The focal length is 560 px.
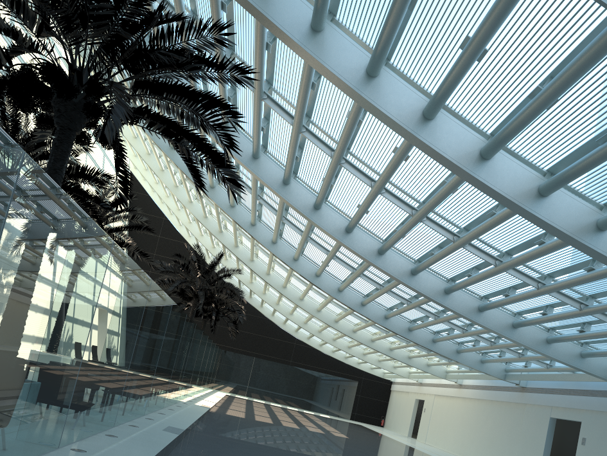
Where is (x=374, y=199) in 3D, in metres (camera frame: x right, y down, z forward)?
(1.40, -0.54, 11.38)

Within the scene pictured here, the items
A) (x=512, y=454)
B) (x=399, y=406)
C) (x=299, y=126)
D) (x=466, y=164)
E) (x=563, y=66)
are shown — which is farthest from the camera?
(x=399, y=406)

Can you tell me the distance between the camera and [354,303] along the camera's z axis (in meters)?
19.6

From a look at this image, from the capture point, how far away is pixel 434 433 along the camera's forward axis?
26964mm

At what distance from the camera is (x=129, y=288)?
8.43 metres

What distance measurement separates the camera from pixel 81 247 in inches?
239

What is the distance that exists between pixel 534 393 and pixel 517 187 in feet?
44.0

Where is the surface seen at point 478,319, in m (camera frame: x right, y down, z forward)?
(4.34, 2.23, 13.64)

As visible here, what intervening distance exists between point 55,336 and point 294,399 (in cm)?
3119

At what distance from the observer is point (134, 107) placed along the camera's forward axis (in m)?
8.26

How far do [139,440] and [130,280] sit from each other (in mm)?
2579

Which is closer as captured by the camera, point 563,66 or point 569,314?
point 563,66

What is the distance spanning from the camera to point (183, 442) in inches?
378

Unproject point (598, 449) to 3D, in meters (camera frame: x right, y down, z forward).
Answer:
(8.13, 6.00, 14.44)

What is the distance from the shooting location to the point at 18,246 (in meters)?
4.59

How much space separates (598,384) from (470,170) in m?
11.0

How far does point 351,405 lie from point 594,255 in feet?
97.6

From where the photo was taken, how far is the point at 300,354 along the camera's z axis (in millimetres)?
37327

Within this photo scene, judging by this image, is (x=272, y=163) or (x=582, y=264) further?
(x=272, y=163)

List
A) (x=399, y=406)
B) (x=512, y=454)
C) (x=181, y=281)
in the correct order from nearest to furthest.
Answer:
(x=512, y=454)
(x=181, y=281)
(x=399, y=406)

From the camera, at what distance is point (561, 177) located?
739 cm

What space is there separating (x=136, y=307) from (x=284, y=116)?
4.64 metres

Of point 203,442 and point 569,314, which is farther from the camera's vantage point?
point 569,314
